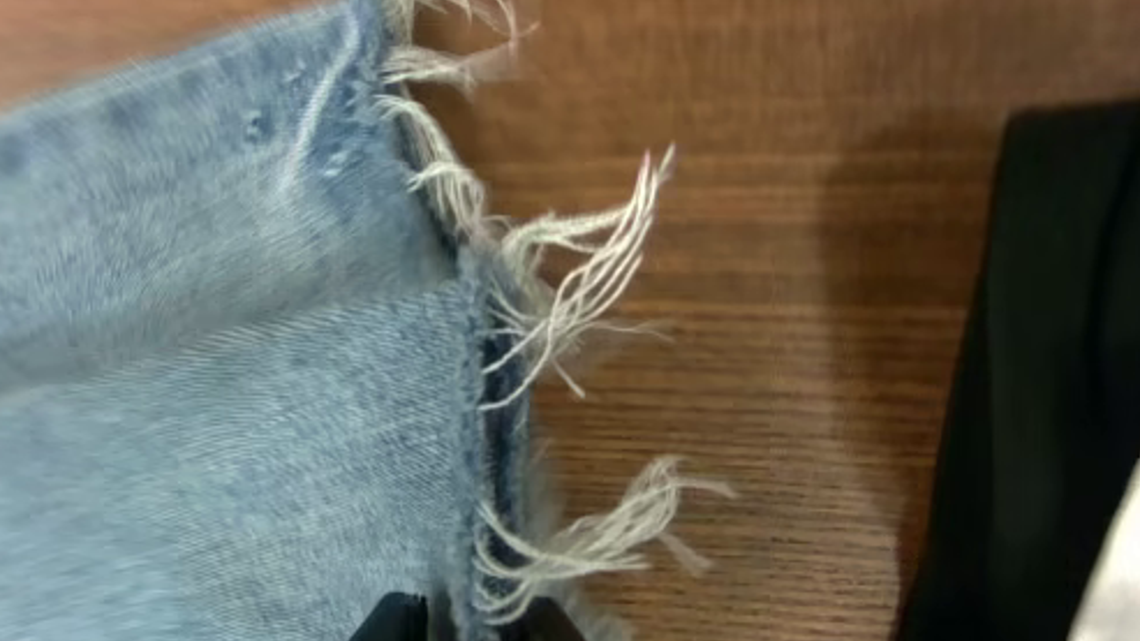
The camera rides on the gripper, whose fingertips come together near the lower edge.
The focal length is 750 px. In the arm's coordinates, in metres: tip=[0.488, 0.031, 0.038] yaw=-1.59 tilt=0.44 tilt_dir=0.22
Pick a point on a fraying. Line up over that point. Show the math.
Fraying: pixel (595, 544)
Where the gripper would land: (491, 553)
Offset right in the image ≈ 0.018 m
Offset up in the image ≈ 0.000 m
Image right, in the arm's axes = (cos(yaw), sin(yaw)) = (cos(-1.59), sin(-1.59)) = (-0.019, -1.000)
Image up, in the arm's axes = (-sin(yaw), cos(yaw)) = (1.000, -0.019)
Move = offset right × image right + offset up × image up = 0.018 × (-0.019, -1.000) + 0.000 × (1.000, -0.019) = (0.000, -0.018) m
Goal = tip + move = (0.488, 0.031) + (0.000, -0.018) = (0.488, 0.013) m
Distance to move = √(0.000² + (-0.018)²) = 0.018 m
Lined up before moving (within 0.02 m)? 0.018 < 0.02, so yes
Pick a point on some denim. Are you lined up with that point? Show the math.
Denim: pixel (116, 438)
Where the gripper would land: (491, 553)
Offset right in the image ≈ -0.074 m
Offset up in the image ≈ 0.018 m
Image right, in the arm's axes = (cos(yaw), sin(yaw)) = (cos(-1.59), sin(-1.59)) = (-0.019, -1.000)
Image up, in the arm's axes = (-sin(yaw), cos(yaw)) = (1.000, -0.019)
Move = offset right × image right + offset up × image up = -0.074 × (-0.019, -1.000) + 0.018 × (1.000, -0.019) = (0.019, 0.074) m
Goal = tip + move = (0.488, 0.031) + (0.019, 0.074) = (0.507, 0.105) m
Distance to move = √(0.019² + 0.074²) = 0.076 m
Lined up (within 0.02 m)? 0.076 ≥ 0.02, so no
